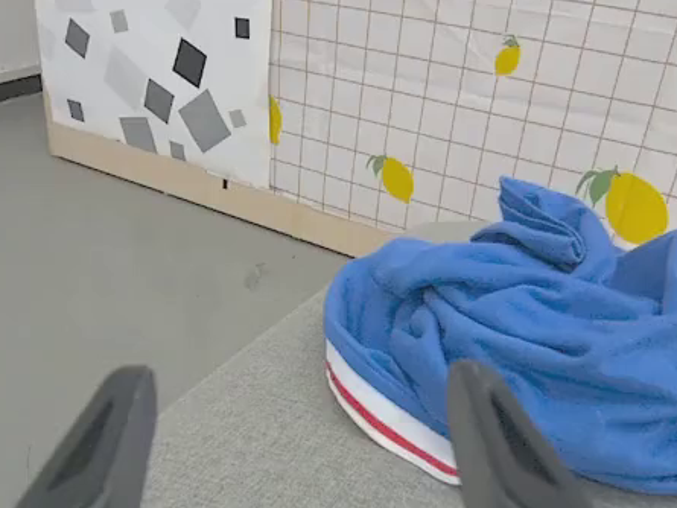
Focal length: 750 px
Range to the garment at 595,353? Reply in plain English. About 28.6 cm.
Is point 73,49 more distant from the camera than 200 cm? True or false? false
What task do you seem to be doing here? I seem to be reaching for a crumpled piece of blue fabric, perhaps to pick it up or fold it.
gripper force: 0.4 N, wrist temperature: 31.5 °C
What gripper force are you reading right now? My gripper force reads 0.4 N.
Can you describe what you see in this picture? A crumpled blue garment with a white and red striped edge lies on a grey surface between your gripper fingers and a backdrop printed with lemons and a grid, beside a panel with grey and black squares.
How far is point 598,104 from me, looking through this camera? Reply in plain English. Point 598,104 sits about 95.0 cm away.
